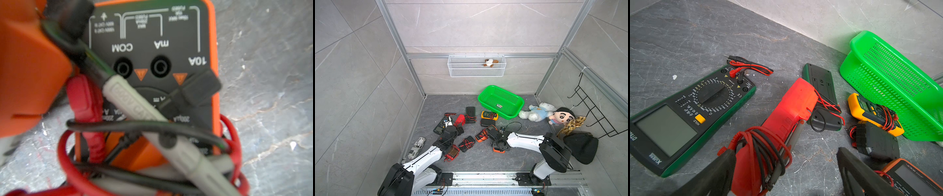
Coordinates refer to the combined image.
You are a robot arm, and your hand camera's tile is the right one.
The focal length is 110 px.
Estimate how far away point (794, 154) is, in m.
0.208
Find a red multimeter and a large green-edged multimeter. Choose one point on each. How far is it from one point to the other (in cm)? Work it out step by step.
Red multimeter: pixel (793, 108), depth: about 16.0 cm
Large green-edged multimeter: pixel (689, 115), depth: about 15.9 cm
Offset across the image: about 15.1 cm
Depth offset = 16.0 - 15.9 = 0.1 cm
Straight-line distance = sqrt(offset across the image^2 + depth offset^2) = sqrt(15.1^2 + 0.1^2) = 15.1 cm
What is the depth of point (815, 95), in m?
0.191
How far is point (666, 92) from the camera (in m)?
0.188
